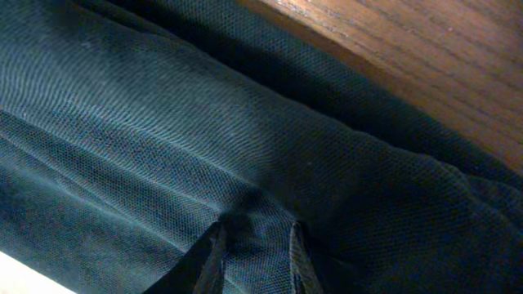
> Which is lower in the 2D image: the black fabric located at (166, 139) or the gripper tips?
the gripper tips
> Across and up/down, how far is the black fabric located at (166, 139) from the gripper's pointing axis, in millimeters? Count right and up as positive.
(-30, 38)
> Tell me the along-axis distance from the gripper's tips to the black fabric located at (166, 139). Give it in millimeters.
6
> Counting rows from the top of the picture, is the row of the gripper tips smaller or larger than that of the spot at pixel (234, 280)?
smaller
